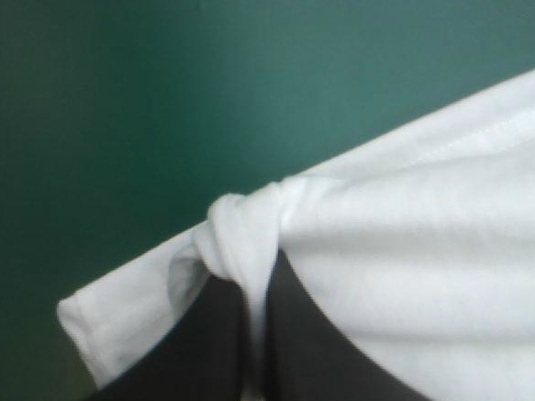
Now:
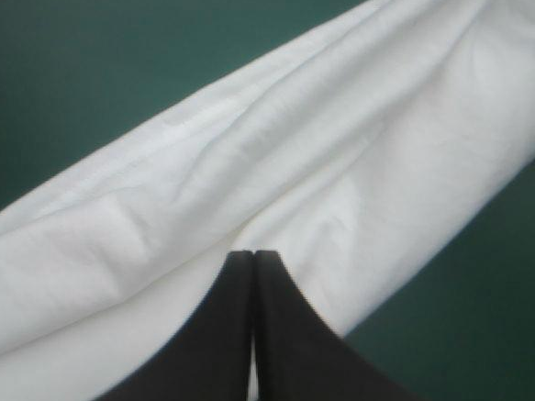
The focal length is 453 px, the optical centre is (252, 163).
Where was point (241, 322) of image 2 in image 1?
on the gripper
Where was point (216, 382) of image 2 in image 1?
on the gripper
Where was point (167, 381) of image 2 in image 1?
on the gripper
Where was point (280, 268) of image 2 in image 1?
on the gripper
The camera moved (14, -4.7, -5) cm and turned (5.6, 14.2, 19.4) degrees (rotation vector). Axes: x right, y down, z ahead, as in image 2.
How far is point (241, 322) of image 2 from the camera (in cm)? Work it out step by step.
In image 1: it moves with the camera, so can't triangulate
Estimated depth ≈ 8.2 cm
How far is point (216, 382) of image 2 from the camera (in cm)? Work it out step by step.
In image 1: it moves with the camera, so can't triangulate
Estimated depth ≈ 6.3 cm
